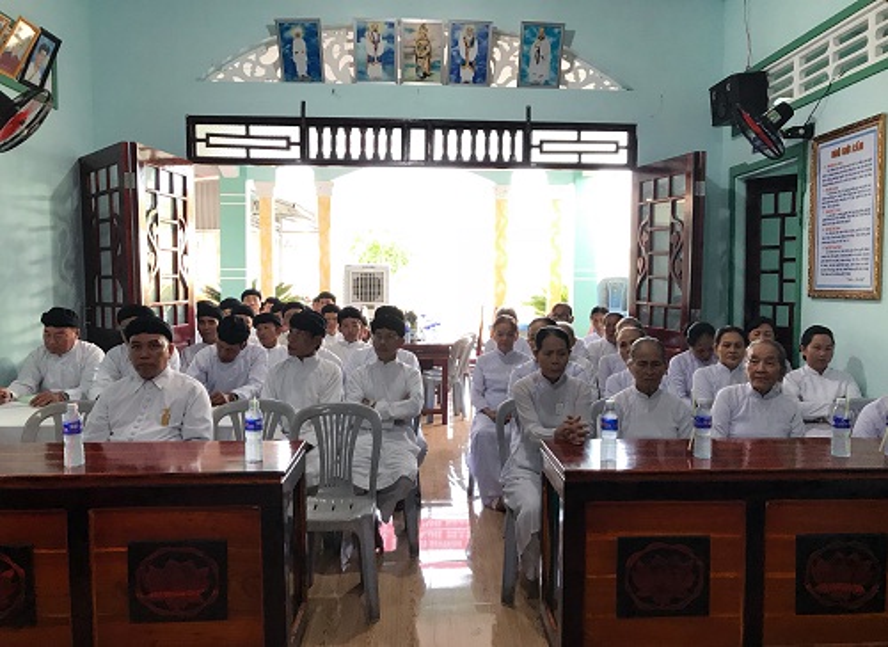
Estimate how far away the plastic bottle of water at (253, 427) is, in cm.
259.0
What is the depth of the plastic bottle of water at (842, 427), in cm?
267.6
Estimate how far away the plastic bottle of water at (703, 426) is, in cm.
261.9
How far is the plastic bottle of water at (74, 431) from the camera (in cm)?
252.0
